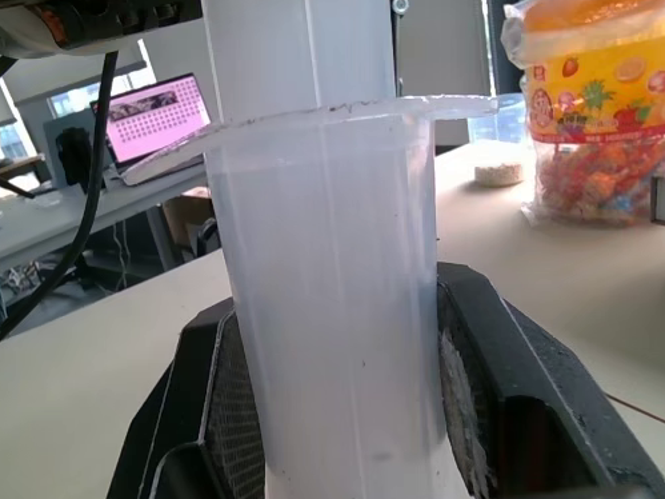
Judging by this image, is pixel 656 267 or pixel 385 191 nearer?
pixel 385 191

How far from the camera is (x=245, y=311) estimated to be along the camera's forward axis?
0.081 metres

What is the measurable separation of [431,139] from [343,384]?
0.126 ft

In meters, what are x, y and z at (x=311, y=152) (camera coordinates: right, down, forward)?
(-0.003, -0.013, 0.070)

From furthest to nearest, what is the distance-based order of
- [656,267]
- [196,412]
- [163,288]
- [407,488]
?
1. [163,288]
2. [656,267]
3. [407,488]
4. [196,412]

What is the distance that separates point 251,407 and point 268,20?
0.058 metres

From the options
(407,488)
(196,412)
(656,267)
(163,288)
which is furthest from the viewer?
(163,288)

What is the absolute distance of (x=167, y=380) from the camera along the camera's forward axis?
6.9 centimetres

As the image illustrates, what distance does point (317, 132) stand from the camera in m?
0.069

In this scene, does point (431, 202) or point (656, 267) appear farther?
point (656, 267)

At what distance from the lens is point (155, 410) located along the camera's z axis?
64 mm

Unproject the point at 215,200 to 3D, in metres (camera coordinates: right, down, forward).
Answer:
(-0.018, -0.007, 0.078)

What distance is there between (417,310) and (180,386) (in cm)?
3.6

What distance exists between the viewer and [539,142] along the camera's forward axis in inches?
18.84

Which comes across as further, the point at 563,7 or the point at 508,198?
the point at 508,198

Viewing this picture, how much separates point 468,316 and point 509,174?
22.35 inches

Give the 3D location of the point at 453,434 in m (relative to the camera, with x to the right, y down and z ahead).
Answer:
(0.018, 0.028, 0.080)

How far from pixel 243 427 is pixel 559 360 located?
0.146 feet

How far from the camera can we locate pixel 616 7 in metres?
0.395

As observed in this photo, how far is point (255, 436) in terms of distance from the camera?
0.270ft

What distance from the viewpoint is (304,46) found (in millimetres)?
71

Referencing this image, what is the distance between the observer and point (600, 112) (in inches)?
16.80

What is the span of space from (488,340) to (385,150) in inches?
1.12
